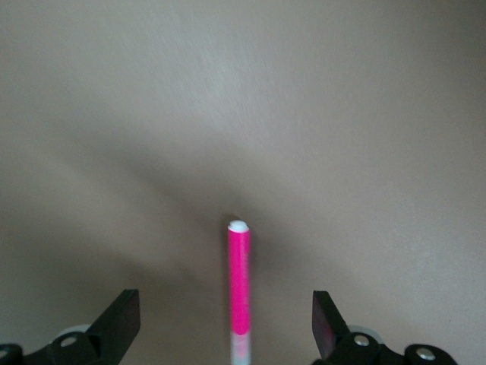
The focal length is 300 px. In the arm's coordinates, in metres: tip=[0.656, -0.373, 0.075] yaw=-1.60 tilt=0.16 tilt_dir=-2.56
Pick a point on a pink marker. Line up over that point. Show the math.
Pink marker: pixel (238, 231)
Spot straight below the gripper: (224, 243)
Gap right in the image ≈ 0.011 m
Gap up in the image ≈ 0.016 m
Image right, in the arm's axes = (cos(yaw), sin(yaw)) = (cos(-1.60), sin(-1.60)) = (-0.029, -1.000)
Image up, in the arm's axes = (-sin(yaw), cos(yaw)) = (1.000, -0.029)
Move = gap right × image right + gap up × image up = 0.011 × (-0.029, -1.000) + 0.016 × (1.000, -0.029) = (0.016, -0.011) m
New position = tip + move = (0.656, -0.373) + (0.016, -0.011) = (0.672, -0.384) m
Distance to move = √(0.016² + (-0.011)²) = 0.019 m
Lined up to begin with (within 0.02 m)? 0.019 < 0.02, so yes
